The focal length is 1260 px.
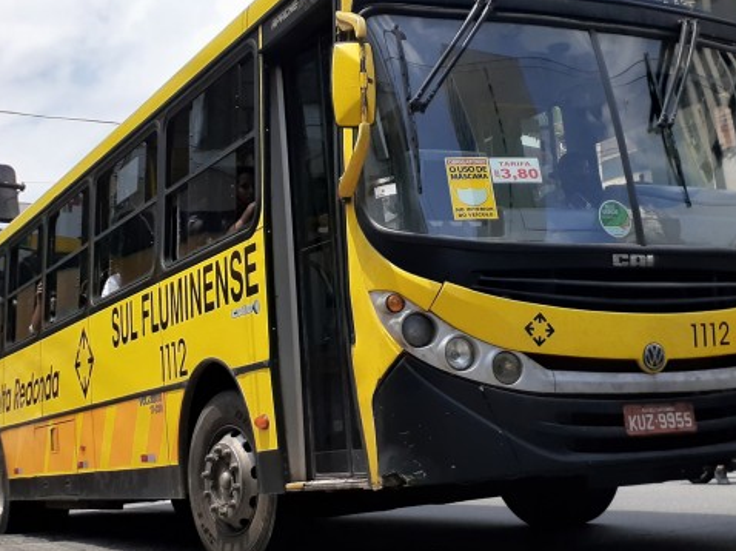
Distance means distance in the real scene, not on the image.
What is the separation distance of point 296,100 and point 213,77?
112cm

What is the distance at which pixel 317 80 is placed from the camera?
6.93 meters

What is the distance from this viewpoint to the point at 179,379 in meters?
8.20

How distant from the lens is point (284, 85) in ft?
23.8

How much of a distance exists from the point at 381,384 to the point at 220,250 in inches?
84.0

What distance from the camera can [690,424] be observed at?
6.14 metres

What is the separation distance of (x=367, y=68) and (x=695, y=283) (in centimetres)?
198

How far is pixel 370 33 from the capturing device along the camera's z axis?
6.20 metres

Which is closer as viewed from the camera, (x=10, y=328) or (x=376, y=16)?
(x=376, y=16)

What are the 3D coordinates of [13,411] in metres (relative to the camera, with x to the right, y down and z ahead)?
(-3.64, 1.40, 12.98)

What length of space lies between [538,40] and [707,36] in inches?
46.4

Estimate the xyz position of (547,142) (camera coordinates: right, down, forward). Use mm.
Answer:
(897, -666, 6273)

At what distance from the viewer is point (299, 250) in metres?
6.98

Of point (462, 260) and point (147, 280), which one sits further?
point (147, 280)

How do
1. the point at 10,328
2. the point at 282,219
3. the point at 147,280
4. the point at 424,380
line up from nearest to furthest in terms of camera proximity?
1. the point at 424,380
2. the point at 282,219
3. the point at 147,280
4. the point at 10,328

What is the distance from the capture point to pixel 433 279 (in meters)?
5.83

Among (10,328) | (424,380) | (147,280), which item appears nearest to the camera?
(424,380)

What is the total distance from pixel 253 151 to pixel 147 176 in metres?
2.06

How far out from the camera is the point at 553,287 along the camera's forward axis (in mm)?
5962

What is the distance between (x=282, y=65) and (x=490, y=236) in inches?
78.3

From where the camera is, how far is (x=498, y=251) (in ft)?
19.4

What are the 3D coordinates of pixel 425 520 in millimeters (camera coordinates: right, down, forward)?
(511, 2172, 11191)

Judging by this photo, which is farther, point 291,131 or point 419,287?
point 291,131
